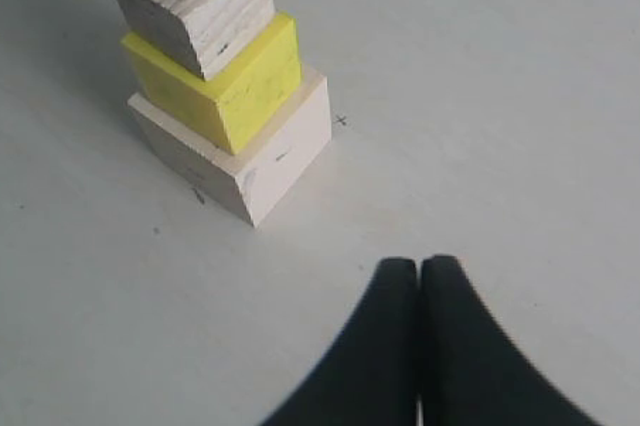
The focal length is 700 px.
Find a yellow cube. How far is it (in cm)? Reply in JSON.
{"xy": [224, 108], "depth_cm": 34.2}
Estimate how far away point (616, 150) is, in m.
0.490
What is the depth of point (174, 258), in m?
0.437
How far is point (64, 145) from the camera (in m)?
0.470
